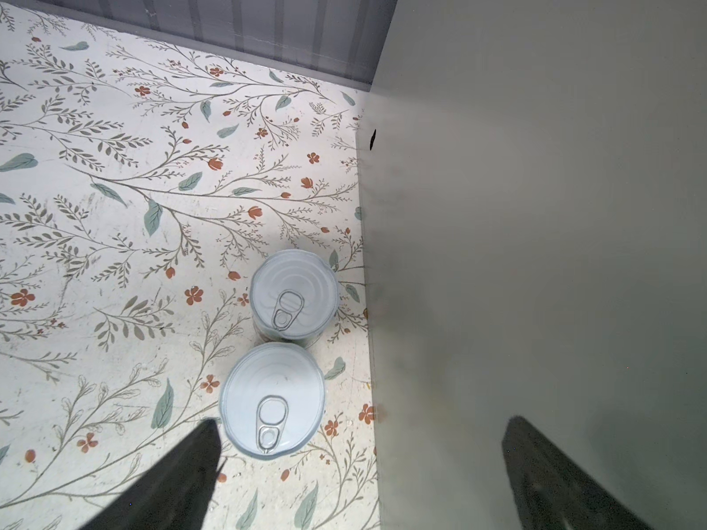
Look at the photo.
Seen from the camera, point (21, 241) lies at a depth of 27.3 cm.
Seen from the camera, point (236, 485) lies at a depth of 24.2 cm.
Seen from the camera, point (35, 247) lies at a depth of 27.4 cm.
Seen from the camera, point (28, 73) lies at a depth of 33.8 cm.
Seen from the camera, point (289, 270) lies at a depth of 26.1 cm.
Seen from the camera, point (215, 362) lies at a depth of 27.3 cm.
